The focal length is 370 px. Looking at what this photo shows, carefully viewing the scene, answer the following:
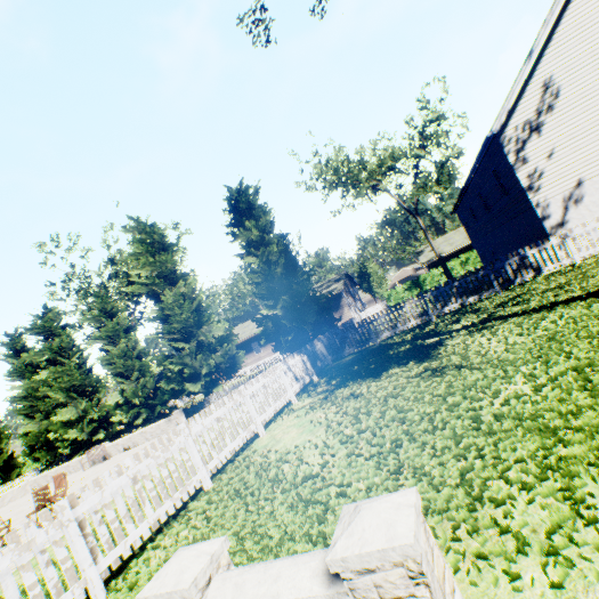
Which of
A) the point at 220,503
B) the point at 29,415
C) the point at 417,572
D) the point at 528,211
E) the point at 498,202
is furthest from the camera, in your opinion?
the point at 29,415

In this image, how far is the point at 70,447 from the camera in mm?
25080

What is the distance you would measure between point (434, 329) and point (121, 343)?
20538 millimetres

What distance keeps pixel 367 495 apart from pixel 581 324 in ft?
17.2

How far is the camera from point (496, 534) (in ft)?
9.28

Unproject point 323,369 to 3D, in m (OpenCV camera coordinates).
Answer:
(1.09, 3.33, 17.20)

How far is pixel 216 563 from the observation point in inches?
88.5

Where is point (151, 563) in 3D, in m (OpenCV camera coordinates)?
(-2.15, 3.81, 4.98)

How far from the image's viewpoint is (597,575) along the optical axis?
7.13 feet

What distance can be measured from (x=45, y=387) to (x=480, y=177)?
109ft

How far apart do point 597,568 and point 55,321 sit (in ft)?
104

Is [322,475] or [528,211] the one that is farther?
[528,211]

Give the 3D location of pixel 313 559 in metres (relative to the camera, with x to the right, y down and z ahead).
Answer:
(0.07, 1.45, 1.97)

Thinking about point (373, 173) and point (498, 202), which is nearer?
point (498, 202)

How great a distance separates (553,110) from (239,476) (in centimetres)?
1734

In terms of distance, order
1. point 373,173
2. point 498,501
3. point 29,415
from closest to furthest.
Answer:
1. point 498,501
2. point 29,415
3. point 373,173

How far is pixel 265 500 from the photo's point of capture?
5.33 m

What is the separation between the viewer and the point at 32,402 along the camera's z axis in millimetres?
27218

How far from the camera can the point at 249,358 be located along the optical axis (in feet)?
150

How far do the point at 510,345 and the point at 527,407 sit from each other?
3.16 metres

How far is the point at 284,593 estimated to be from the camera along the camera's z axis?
6.19 feet

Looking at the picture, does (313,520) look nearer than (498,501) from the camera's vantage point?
No

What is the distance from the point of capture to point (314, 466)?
5811 mm
